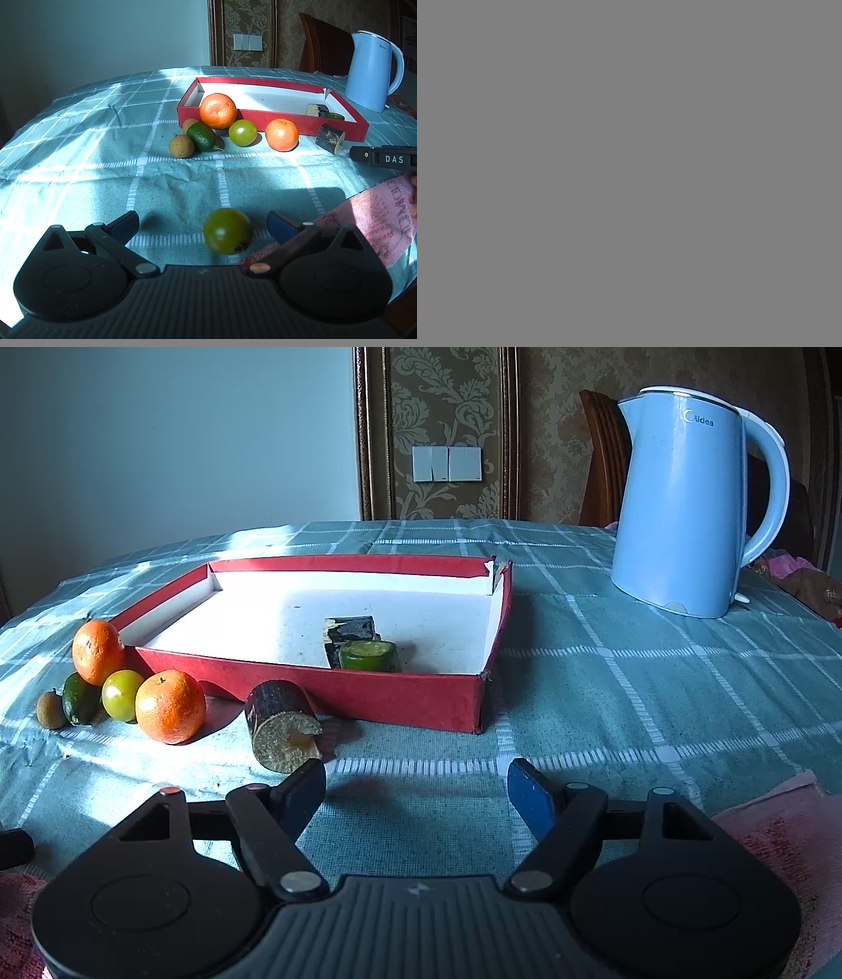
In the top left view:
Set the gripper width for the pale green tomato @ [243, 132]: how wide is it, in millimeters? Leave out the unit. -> 35
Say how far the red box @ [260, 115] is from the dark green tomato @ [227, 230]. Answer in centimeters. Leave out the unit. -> 18.2
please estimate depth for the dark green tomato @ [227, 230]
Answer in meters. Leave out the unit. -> 0.116
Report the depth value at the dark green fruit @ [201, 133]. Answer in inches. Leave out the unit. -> 8.8
